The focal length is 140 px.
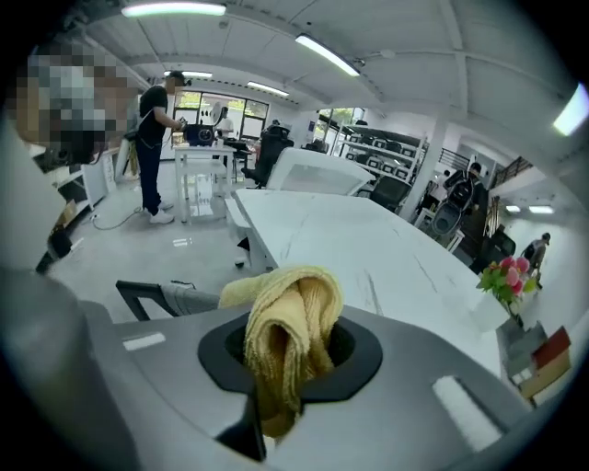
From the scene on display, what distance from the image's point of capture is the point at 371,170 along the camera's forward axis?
8.479 feet

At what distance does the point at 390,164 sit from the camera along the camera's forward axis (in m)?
2.29

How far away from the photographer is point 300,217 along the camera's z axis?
299 mm

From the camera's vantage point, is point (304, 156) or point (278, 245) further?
point (304, 156)

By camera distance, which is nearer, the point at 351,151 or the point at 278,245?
the point at 278,245

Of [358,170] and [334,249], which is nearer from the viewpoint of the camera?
[334,249]

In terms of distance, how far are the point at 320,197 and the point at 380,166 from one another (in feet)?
9.47

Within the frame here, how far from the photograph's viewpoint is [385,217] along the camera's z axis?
1.639 ft

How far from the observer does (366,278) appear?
186 millimetres

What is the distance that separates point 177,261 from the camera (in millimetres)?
886

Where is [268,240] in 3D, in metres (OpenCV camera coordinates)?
(-0.039, 0.014, 0.204)

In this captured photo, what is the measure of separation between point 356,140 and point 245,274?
3.49 metres

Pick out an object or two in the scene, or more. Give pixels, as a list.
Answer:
- folded yellow terry cloth [293, 330]

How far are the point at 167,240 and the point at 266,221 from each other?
1.36 metres

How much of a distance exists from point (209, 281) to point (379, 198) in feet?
7.61

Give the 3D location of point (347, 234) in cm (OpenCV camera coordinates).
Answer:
(11.4, 0.6, 28.8)

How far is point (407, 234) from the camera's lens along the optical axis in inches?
16.39

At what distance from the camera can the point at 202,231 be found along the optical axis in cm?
126.2
